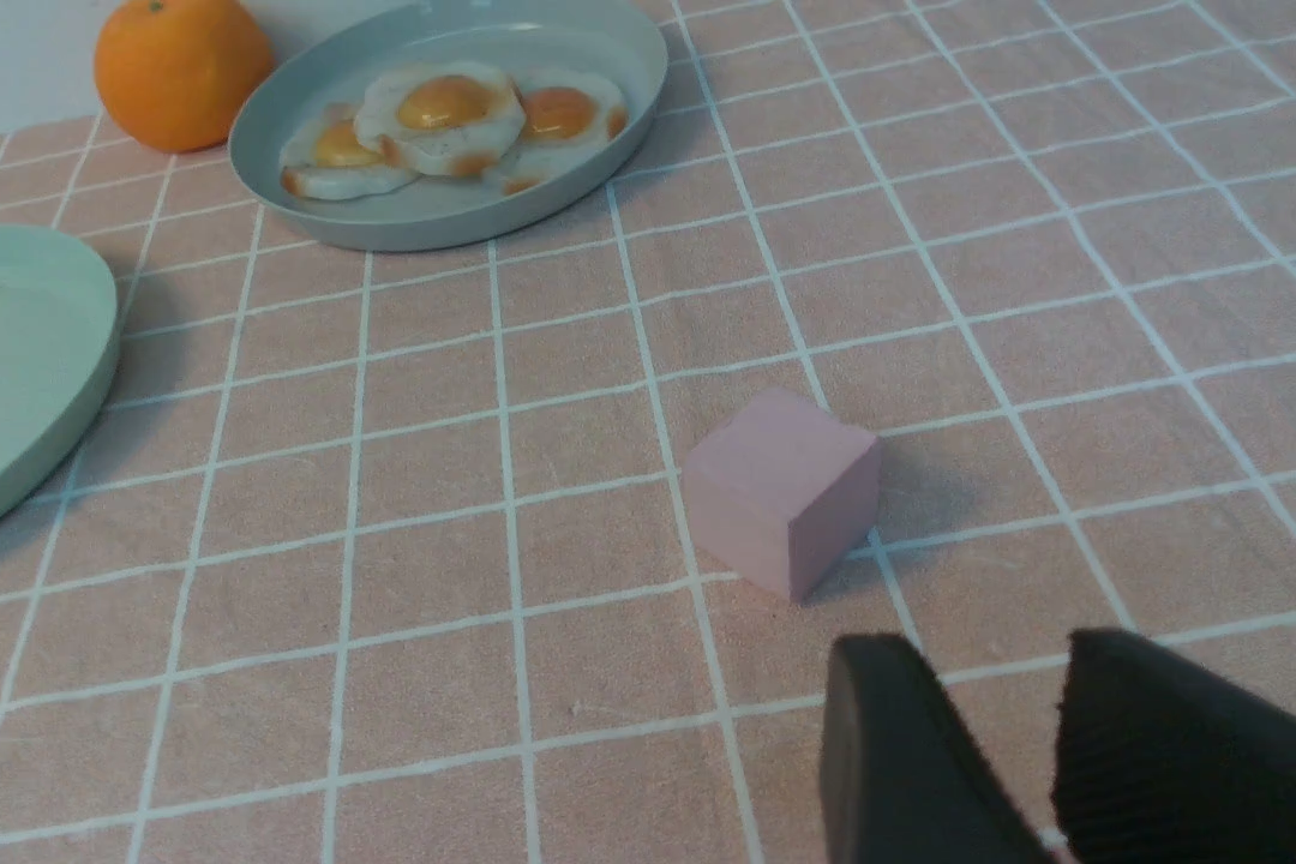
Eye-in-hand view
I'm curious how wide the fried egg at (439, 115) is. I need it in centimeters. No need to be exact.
roughly 7 cm
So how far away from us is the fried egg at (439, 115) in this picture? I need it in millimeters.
roughly 445 mm
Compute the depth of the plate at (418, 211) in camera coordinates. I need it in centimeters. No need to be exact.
roughly 44 cm
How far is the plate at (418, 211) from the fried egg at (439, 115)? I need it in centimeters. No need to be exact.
roughly 4 cm
